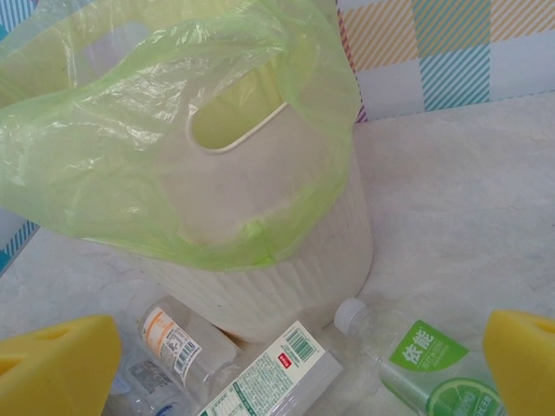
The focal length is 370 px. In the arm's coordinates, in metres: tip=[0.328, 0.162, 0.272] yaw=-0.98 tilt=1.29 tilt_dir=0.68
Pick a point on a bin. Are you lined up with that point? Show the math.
Bin: at (270, 257)
Spot straight below the gripper: below the image
Gap right in the image ~ -0.052 m
Gap up in the image ~ 0.106 m
Image right, in the arm's axes = (cos(yaw), sin(yaw)) = (cos(-0.98), sin(-0.98)) = (0.557, -0.830)
Image up, in the arm's axes = (-sin(yaw), cos(yaw)) = (0.830, 0.557)
Move = gap right * image right + gap up * image up = -0.052 * (0.557, -0.830) + 0.106 * (0.830, 0.557) = (0.059, 0.102) m
Target = tip + move = (0.328, 0.162) + (0.059, 0.102) = (0.387, 0.264) m
Length of the move = sqrt(0.059**2 + 0.102**2) = 0.118 m
Lined up (within 0.02 m)? 0.118 >= 0.02, so no
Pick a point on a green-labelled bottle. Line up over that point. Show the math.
Green-labelled bottle: at (438, 365)
Spot straight below the gripper: below the image
Gap right in the image ~ 0.038 m
Gap up in the image ~ 0.061 m
Image right, in the arm's axes = (cos(yaw), sin(yaw)) = (cos(-0.98), sin(-0.98)) = (0.557, -0.830)
Image up, in the arm's axes = (-sin(yaw), cos(yaw)) = (0.830, 0.557)
Move = gap right * image right + gap up * image up = 0.038 * (0.557, -0.830) + 0.061 * (0.830, 0.557) = (0.072, 0.002) m
Target = tip + move = (0.328, 0.162) + (0.072, 0.002) = (0.400, 0.164) m
Length of the move = sqrt(0.072**2 + 0.002**2) = 0.072 m
Lined up already (within 0.02 m)? 0.072 >= 0.02, so no
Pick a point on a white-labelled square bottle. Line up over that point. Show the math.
White-labelled square bottle: at (280, 374)
Spot straight below the gripper: below the image
Gap right in the image ~ -0.079 m
Gap up in the image ~ 0.067 m
Image right, in the arm's axes = (cos(yaw), sin(yaw)) = (cos(-0.98), sin(-0.98)) = (0.557, -0.830)
Image up, in the arm's axes = (-sin(yaw), cos(yaw)) = (0.830, 0.557)
Move = gap right * image right + gap up * image up = -0.079 * (0.557, -0.830) + 0.067 * (0.830, 0.557) = (0.012, 0.103) m
Target = tip + move = (0.328, 0.162) + (0.012, 0.103) = (0.340, 0.265) m
Length of the move = sqrt(0.012**2 + 0.103**2) = 0.104 m
Lined up already (within 0.02 m)? 0.104 >= 0.02, so no
